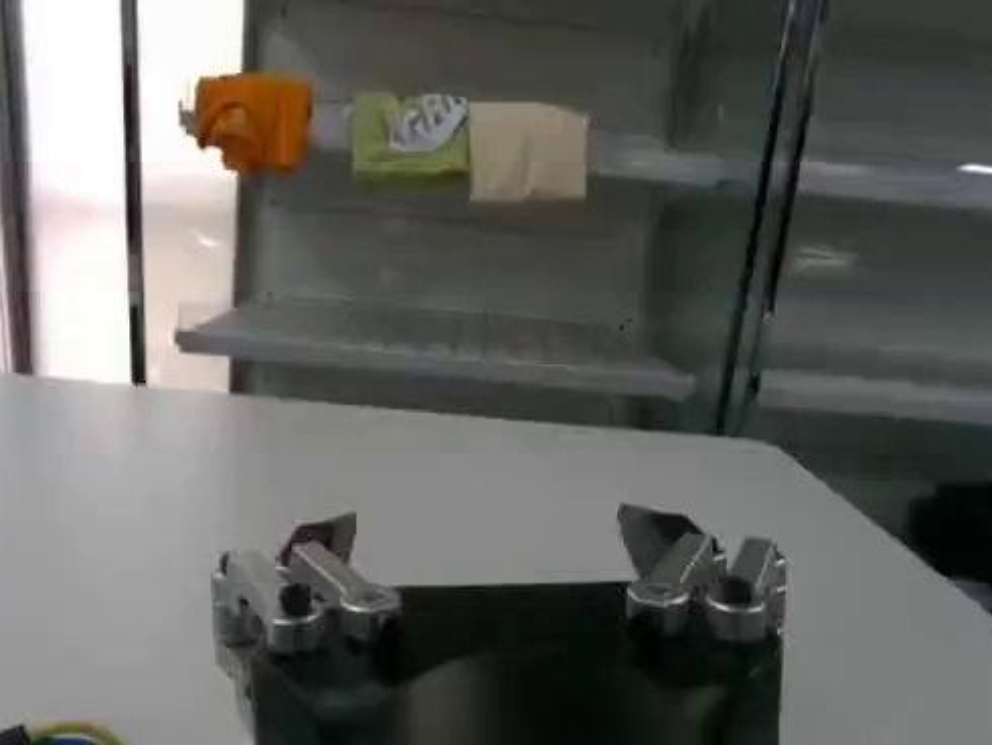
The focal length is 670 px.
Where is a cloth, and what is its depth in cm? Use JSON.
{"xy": [525, 136], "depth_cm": 107.6}
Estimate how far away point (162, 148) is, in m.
1.645
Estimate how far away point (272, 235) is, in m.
1.480
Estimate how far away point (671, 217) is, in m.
1.415
